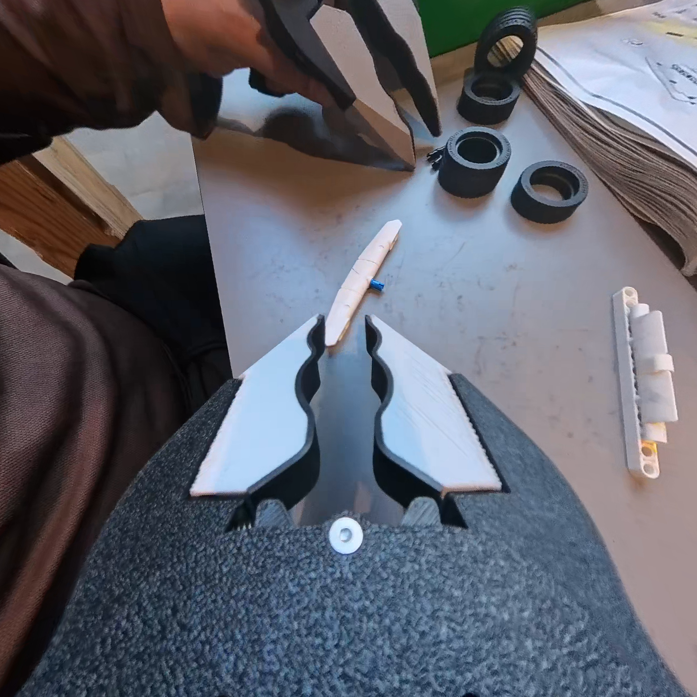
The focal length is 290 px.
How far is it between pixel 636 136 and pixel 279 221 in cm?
23.7

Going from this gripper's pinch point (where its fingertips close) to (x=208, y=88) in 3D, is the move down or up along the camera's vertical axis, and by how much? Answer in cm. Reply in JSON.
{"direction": "up", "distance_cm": 19.0}

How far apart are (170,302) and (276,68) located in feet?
0.723

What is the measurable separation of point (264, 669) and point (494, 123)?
0.322 meters

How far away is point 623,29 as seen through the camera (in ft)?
0.788

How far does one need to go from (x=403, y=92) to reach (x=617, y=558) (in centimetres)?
34.9

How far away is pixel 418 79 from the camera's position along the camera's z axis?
7.69 inches

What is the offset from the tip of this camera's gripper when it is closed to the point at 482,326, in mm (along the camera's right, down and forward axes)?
(80, 1, 21)

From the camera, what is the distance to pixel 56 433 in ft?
0.510

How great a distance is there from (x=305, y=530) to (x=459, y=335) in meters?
0.146

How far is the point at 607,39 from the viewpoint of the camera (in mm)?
232

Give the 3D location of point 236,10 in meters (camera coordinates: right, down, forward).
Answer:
(-0.064, -0.192, 0.166)

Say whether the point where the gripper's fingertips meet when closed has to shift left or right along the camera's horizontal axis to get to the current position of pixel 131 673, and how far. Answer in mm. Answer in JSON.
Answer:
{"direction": "left", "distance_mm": 28}

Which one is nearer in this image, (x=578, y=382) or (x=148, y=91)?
(x=578, y=382)

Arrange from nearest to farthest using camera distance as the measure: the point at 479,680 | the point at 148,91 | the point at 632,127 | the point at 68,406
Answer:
the point at 479,680, the point at 68,406, the point at 632,127, the point at 148,91

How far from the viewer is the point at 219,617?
0.138 ft

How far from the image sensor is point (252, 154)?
23.6 cm

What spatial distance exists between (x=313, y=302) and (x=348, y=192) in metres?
0.094

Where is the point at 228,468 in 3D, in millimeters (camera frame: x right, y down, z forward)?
(-28, 27, 67)

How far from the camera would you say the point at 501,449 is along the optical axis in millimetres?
72

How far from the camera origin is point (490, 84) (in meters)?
0.237

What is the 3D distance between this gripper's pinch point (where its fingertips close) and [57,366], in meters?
0.170

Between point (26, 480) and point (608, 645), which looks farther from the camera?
point (26, 480)

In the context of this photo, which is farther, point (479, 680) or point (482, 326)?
point (482, 326)

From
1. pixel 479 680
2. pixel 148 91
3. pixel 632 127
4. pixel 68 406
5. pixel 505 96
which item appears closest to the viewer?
pixel 479 680

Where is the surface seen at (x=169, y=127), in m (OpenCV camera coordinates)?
(-0.826, -1.021, 1.349)

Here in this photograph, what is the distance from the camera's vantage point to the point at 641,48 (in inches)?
8.74
